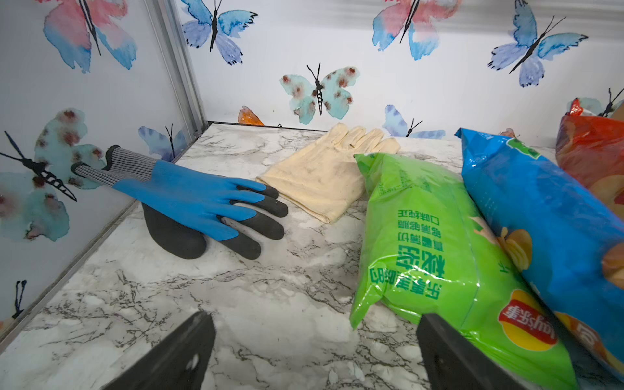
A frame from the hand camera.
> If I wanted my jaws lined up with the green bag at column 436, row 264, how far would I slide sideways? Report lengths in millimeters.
Something like 83 mm to the right.
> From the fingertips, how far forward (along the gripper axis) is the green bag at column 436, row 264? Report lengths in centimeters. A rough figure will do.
I'd say 5 cm.
